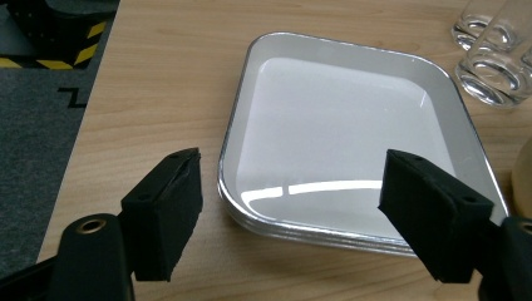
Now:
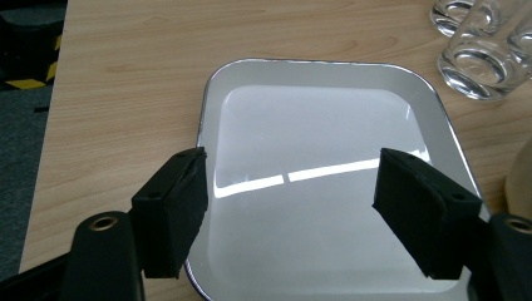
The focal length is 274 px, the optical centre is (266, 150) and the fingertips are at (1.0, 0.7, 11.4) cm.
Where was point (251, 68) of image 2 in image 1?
[288, 41]
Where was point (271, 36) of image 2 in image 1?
[305, 26]
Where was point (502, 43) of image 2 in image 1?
[516, 60]
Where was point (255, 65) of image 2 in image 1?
[291, 39]
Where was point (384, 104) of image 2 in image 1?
[405, 92]
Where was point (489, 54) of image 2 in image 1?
[505, 67]
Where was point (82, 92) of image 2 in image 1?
[133, 44]
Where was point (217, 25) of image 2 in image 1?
[258, 10]
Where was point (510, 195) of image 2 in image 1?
[515, 186]
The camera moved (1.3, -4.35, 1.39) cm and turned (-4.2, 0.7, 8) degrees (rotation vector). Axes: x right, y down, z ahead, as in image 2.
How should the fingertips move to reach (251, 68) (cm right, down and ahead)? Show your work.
Match in image 1: (288, 41)
Lens distortion: small
Corrected for the turn = (288, 41) rotated by (4.2, -0.7, -8) degrees = (268, 15)
Shift in y = 15 - 68 = -53 px
Pixels from centre = 15 - 150 = -135 px
Depth = (focal length · move down - pixels from centre · move ahead) / shift = (274 · (-4.35) - (-135) · 1.39) / (-53) = (-1191.9 - (-187.65)) / (-53) = -1004.25 / (-53) = 18.9 cm
Right of the camera = (x - centre x) · depth / focal length = (251 - 266) · 18.9 / 274 = -1.0 cm
Down from the camera = (y - centre y) · depth / focal length = (68 - 150) · 18.9 / 274 = -5.7 cm
Offset = (right, down, depth) - fingertips = (-1.0, -5.7, 18.9) - (1.0, 0.7, 11.4) = (-2.0, -6.4, 7.5) cm
Between the fingers? no
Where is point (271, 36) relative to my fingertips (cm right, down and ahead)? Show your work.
Match in image 1: (305, 26)
Lens distortion: small
Corrected for the turn = (305, 26) rotated by (4.2, -0.7, -8) degrees = (283, -3)
Shift in y = -3 - 36 = -39 px
Pixels from centre = -3 - 150 = -153 px
Depth = (focal length · move down - pixels from centre · move ahead) / shift = (274 · (-4.35) - (-153) · 1.39) / (-39) = (-1191.9 - (-212.67)) / (-39) = -979.23 / (-39) = 25.1 cm
Right of the camera = (x - centre x) · depth / focal length = (271 - 266) · 25.1 / 274 = 0.5 cm
Down from the camera = (y - centre y) · depth / focal length = (36 - 150) · 25.1 / 274 = -10.4 cm
Offset = (right, down, depth) - fingertips = (0.5, -10.4, 25.1) - (1.0, 0.7, 11.4) = (-0.5, -11.1, 13.7) cm
Between the fingers? no
